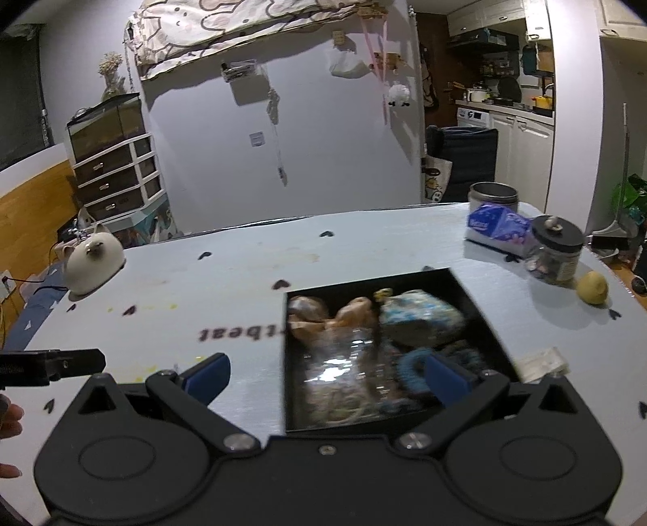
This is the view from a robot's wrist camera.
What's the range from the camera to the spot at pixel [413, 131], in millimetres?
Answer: 1129 millimetres
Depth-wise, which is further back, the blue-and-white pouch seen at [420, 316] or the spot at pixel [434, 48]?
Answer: the spot at pixel [434, 48]
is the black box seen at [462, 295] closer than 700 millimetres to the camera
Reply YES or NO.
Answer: YES
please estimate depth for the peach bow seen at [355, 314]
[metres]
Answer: 0.322 metres
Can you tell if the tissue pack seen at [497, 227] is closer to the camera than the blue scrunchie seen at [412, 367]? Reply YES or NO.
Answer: NO
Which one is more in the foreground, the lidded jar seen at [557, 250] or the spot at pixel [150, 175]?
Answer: the lidded jar seen at [557, 250]
